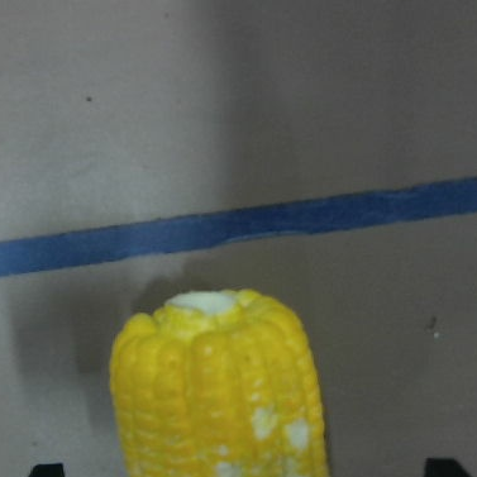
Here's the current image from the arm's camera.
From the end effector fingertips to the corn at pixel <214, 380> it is 4.7 centimeters.
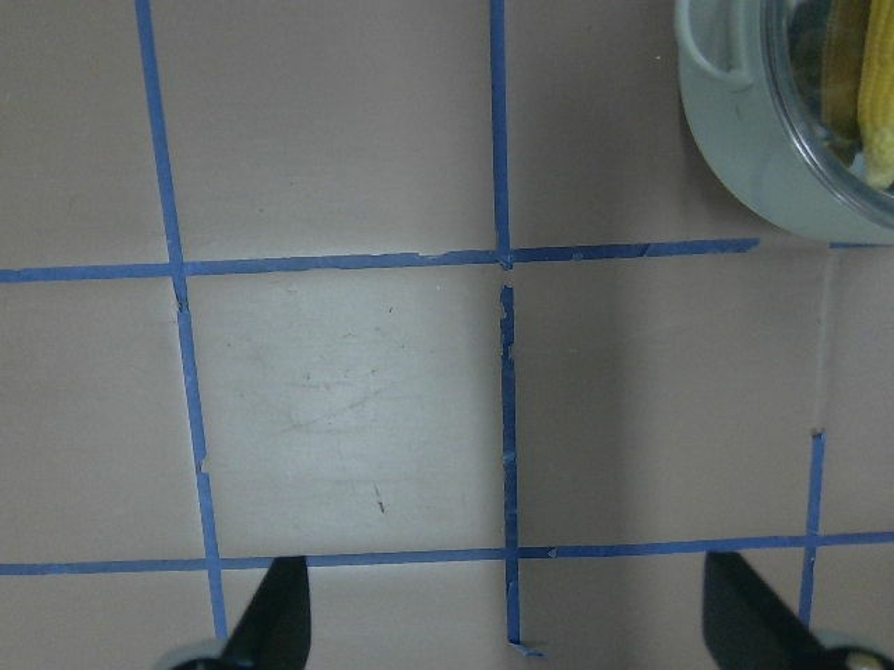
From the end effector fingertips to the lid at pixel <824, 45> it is 39.2 centimeters.
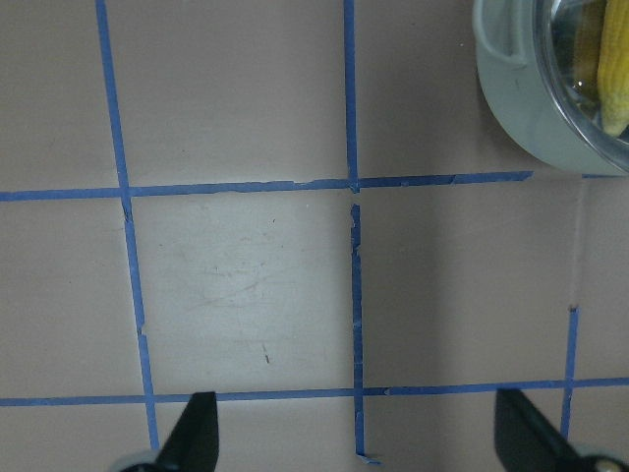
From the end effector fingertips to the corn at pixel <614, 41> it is 38.0 centimeters.
